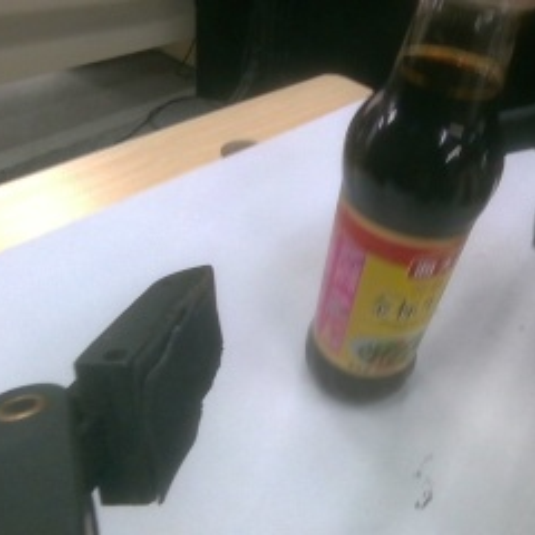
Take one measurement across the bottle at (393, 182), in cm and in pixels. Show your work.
True size: about 5.8 cm
Edge pixels: (343, 173), (488, 199)
Size in pixels = sqrt((488 - 343)^2 + (199 - 173)^2) = 147 px
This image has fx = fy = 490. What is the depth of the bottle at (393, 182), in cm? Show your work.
Distance from the camera = focal length * true size / size in pixels = 490 * 5.8 / 147 = 19.3 cm
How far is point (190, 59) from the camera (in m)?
2.082
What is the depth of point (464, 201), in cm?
18.6
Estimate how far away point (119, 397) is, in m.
0.062
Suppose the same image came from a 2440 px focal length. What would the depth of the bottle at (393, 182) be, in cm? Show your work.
Distance from the camera = focal length * true size / size in pixels = 2440 * 5.8 / 147 = 96.3 cm
